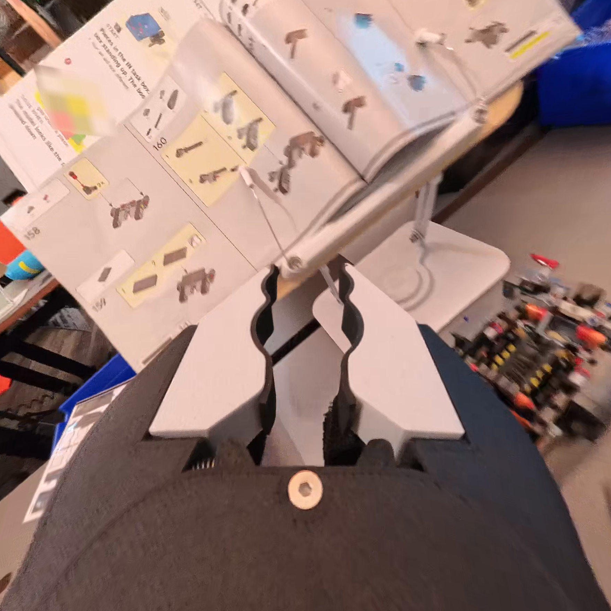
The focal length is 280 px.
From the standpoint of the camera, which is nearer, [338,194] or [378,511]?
[378,511]

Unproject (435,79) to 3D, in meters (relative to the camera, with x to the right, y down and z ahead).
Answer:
(0.111, -0.193, 0.230)

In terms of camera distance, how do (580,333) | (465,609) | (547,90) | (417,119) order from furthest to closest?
(547,90), (580,333), (417,119), (465,609)

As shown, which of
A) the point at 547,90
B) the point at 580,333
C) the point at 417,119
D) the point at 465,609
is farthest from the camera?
the point at 547,90

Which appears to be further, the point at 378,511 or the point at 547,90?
the point at 547,90

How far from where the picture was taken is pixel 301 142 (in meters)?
0.22

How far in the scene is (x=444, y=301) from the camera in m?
0.33

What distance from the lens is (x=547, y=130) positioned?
406mm

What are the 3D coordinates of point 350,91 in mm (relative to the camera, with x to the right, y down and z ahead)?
(34, -160, 202)

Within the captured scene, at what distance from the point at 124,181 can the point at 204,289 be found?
118 mm

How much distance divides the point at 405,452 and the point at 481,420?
19 millimetres

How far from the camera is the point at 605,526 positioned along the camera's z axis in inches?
7.56

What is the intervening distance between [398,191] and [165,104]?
8.41 inches

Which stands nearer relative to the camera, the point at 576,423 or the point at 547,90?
the point at 576,423

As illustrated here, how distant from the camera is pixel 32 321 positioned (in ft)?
4.80

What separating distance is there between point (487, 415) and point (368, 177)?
19.8 cm

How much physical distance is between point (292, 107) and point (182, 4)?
15.1 centimetres

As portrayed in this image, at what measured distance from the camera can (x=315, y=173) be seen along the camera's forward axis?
219 millimetres

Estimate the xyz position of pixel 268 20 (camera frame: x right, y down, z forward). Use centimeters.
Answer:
(-2.9, -22.3, 21.0)

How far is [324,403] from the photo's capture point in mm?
340

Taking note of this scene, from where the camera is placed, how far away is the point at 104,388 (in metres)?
0.45

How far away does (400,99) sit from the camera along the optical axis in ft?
0.68

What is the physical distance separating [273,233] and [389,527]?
215 mm
